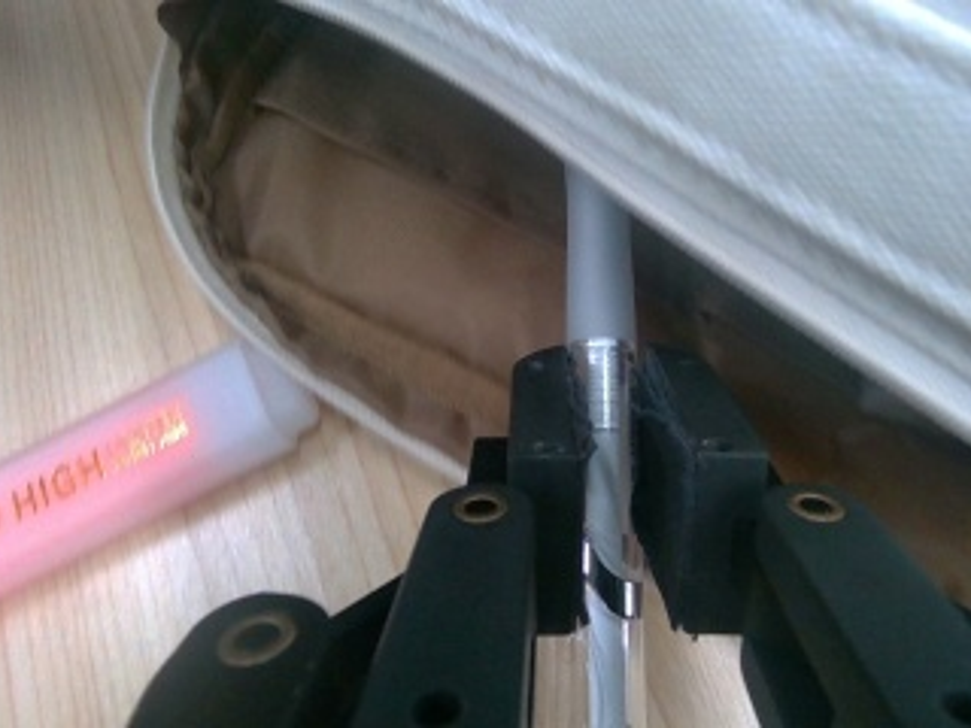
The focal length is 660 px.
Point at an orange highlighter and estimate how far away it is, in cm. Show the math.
Position in the image: (198, 429)
Edges: (64, 433), (117, 535)
Size in pixels = sqrt((117 - 64)^2 + (535 - 433)^2) = 115 px
True size ≈ 2.3 cm
Depth = focal length * true size / size in pixels = 660 * 2.3 / 115 = 13.2 cm
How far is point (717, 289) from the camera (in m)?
0.129
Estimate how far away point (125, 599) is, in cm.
13.2
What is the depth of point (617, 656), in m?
0.083
